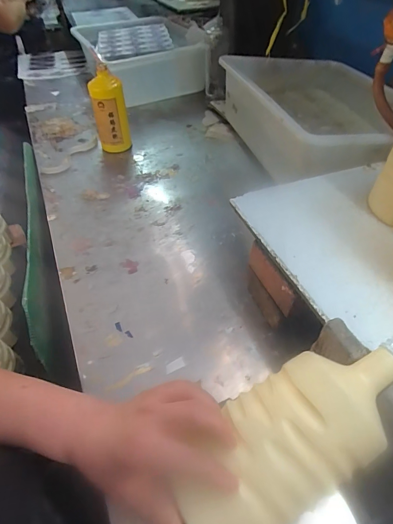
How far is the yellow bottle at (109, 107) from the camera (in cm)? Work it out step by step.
Endpoints: (93, 48), (117, 153)
True span: about 26.3 cm
Apparent span = sqrt((117 - 93)^2 + (153 - 48)^2) = 108 px
Focal length: about 330 px
Distance from the camera = focal length * true span / apparent span = 330 * 26.3 / 108 = 80.4 cm
